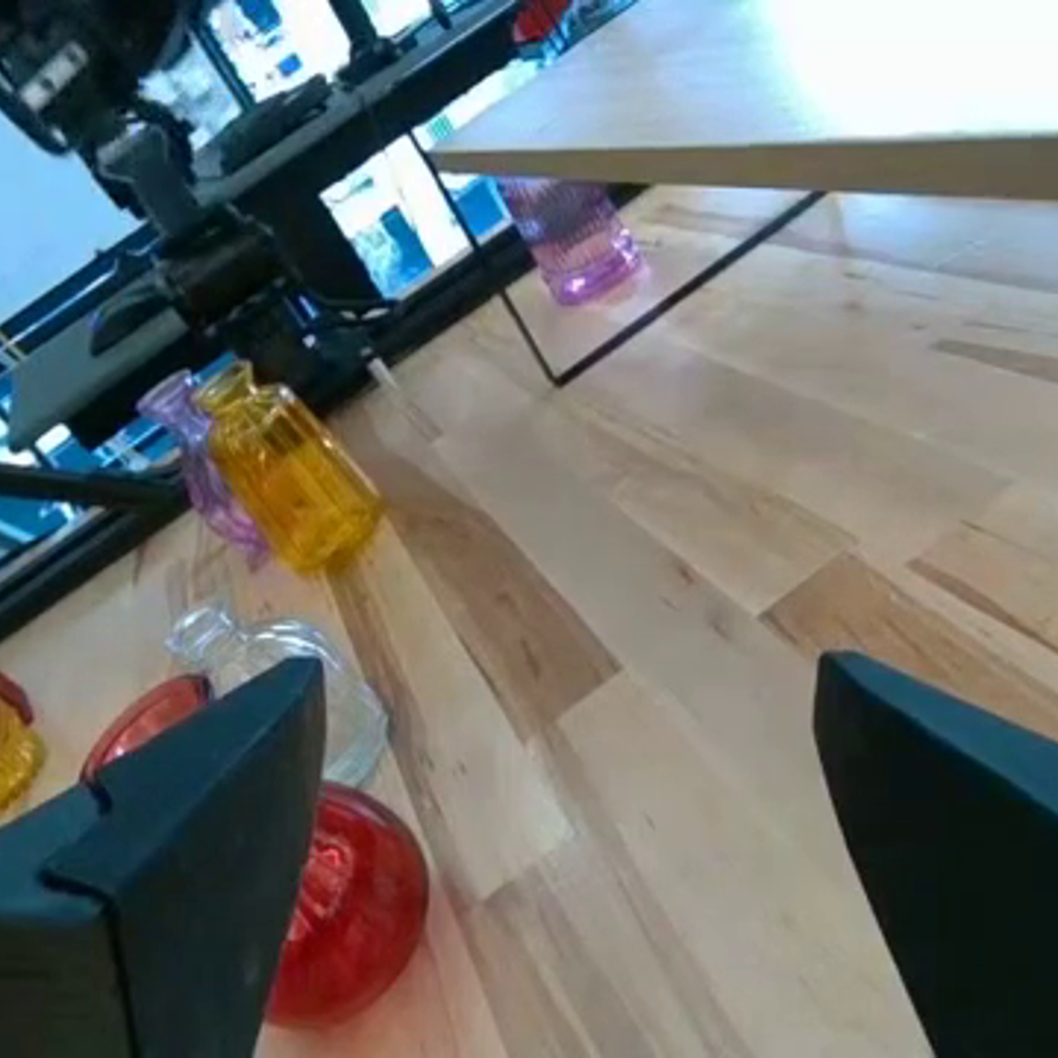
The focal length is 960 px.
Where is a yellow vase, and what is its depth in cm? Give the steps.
Pixel: (301, 486)
Opposite edges: (216, 376), (350, 555)
Size in the image = √((350 - 216)² + (555 - 376)²) = 224 px
True size ≈ 11.8 cm
Distance from the camera = focal length × true size / size in the image = 960 × 11.8 / 224 = 50.6 cm
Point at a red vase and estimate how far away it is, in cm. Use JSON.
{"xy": [360, 912], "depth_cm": 26.6}
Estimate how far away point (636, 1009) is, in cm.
23.5
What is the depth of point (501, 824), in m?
0.307
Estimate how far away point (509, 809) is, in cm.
31.0
